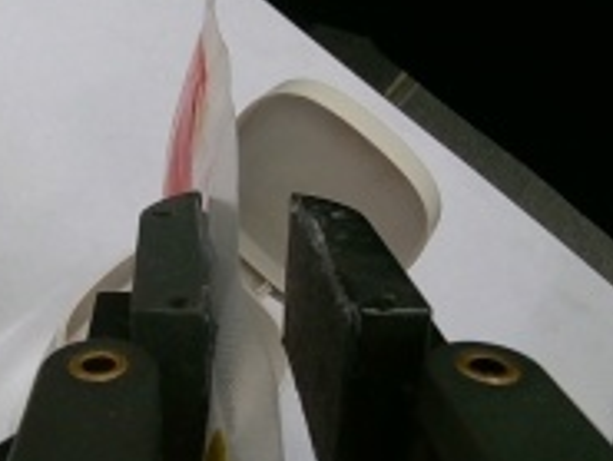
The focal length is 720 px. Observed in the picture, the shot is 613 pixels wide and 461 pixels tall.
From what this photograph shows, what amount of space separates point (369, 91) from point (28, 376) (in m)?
0.318

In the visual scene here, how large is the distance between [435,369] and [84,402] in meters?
0.036

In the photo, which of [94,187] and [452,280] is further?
[452,280]

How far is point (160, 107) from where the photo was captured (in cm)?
42.8

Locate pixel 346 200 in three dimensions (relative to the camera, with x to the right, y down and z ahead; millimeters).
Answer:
(12, -9, 236)

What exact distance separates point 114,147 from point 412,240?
0.225m

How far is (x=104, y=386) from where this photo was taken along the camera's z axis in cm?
6.9

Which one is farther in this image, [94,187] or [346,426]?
[94,187]

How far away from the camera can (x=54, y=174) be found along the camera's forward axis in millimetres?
370

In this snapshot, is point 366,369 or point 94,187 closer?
point 366,369

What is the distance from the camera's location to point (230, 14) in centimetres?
50.2

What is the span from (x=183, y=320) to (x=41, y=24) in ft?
1.289

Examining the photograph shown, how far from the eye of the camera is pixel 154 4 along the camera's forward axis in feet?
1.544

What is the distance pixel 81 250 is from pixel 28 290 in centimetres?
3.6

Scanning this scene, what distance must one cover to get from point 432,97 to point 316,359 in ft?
4.683

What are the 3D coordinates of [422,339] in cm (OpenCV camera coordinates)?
(1.2, 1.2, 8.2)

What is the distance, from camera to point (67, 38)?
1.387 feet

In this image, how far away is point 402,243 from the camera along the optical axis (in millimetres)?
232

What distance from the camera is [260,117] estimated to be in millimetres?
235

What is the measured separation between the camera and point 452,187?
50.8 cm

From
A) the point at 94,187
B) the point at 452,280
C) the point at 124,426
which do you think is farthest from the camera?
the point at 452,280

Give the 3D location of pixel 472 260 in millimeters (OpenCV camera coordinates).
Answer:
(102, 19, 481)

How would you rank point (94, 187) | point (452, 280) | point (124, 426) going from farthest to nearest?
point (452, 280), point (94, 187), point (124, 426)
